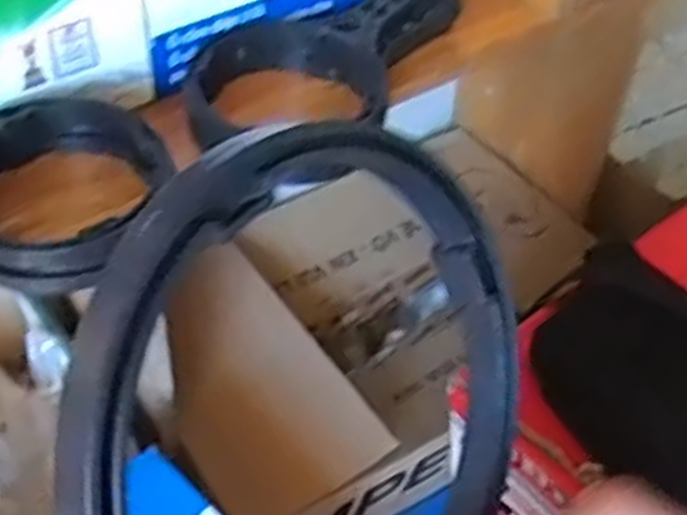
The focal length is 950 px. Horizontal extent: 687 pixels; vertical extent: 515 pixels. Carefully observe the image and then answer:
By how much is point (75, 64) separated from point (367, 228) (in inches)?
18.49

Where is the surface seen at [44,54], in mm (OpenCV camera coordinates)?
(-184, -125, 581)

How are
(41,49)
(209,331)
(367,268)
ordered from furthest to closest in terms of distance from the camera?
(367,268), (209,331), (41,49)

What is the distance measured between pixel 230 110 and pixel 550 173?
0.42m

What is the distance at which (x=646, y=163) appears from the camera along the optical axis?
3.525 feet

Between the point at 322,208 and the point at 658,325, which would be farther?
the point at 322,208

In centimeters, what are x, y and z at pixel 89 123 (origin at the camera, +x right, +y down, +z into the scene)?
(-15.5, -8.2, 57.5)

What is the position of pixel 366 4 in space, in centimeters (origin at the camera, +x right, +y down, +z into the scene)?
(1.7, -18.6, 69.8)

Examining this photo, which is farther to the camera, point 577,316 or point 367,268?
point 367,268

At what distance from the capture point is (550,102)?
96.8cm

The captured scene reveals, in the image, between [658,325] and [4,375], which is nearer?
[658,325]

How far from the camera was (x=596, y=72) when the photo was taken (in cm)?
91.6

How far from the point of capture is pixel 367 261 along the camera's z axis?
998 mm

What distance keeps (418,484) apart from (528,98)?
1.372 ft

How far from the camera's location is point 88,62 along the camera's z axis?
1.973 feet

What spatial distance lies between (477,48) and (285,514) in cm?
41.4

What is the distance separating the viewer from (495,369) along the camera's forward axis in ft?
0.83

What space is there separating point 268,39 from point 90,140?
5.98 inches

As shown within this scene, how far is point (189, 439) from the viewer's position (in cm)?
78.2

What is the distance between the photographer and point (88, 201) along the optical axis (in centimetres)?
61.5

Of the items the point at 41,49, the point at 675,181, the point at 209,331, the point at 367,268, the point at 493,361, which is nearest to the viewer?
the point at 493,361

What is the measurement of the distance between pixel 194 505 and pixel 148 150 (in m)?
0.25

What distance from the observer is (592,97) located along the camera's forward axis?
0.94 metres
